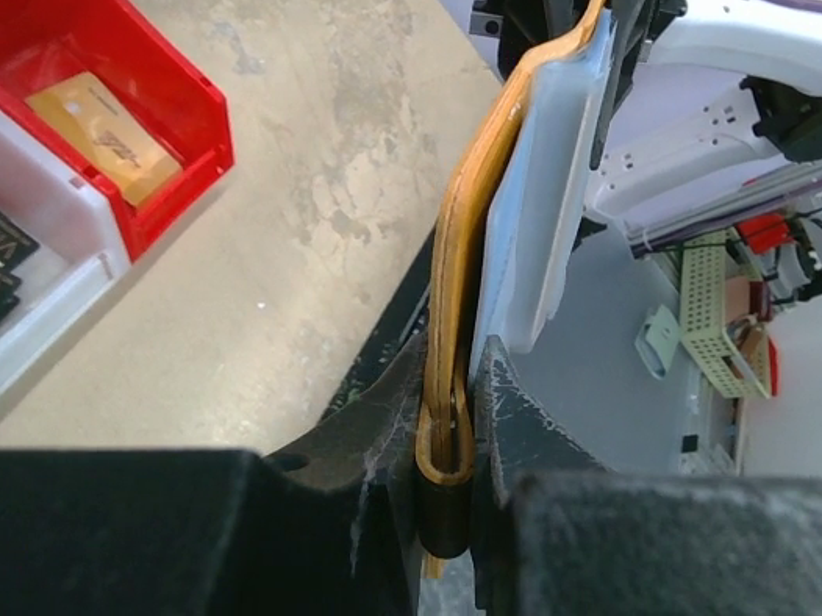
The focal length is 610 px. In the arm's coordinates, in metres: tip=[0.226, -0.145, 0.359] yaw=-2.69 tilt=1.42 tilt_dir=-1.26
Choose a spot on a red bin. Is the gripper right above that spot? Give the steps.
Red bin: pixel (172, 100)
Spot straight below the gripper: (62, 496)
Gap right in the picture ≈ -0.025 m, after correcting for the viewing angle (in raw pixels, the point is right of the landing spot)
Gap up in the picture ≈ 0.264 m
Picture right, in the arm's axes = (cos(yaw), sin(yaw)) = (cos(-2.69), sin(-2.69)) = (-0.900, -0.436)
Picture up, in the arm's axes = (-sin(yaw), cos(yaw)) = (0.436, -0.900)
Move = gap right × picture right + gap up × picture up = -0.025 × (-0.900, -0.436) + 0.264 × (0.436, -0.900) = (0.138, -0.227) m
Goal = tip + move = (0.226, -0.145) + (0.138, -0.227) = (0.364, -0.372) m
Length of the move = √(0.138² + (-0.227)²) = 0.266 m
Lined up (within 0.02 m)? 0.266 ≥ 0.02, so no
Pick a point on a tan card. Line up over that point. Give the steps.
Tan card: pixel (102, 135)
Spot straight below the gripper: (62, 496)
Gap right in the picture ≈ -0.054 m, after correcting for the viewing angle (in raw pixels, the point is right of the landing spot)
Gap up in the picture ≈ 0.237 m
Picture right, in the arm's axes = (cos(yaw), sin(yaw)) = (cos(-2.69), sin(-2.69)) = (-0.900, -0.436)
Picture up, in the arm's axes = (-sin(yaw), cos(yaw)) = (0.436, -0.900)
Move = gap right × picture right + gap up × picture up = -0.054 × (-0.900, -0.436) + 0.237 × (0.436, -0.900) = (0.152, -0.190) m
Goal = tip + move = (0.226, -0.145) + (0.152, -0.190) = (0.378, -0.335) m
Length of the move = √(0.152² + (-0.190)²) = 0.243 m
Already lined up (within 0.02 m)? 0.243 ≥ 0.02, so no
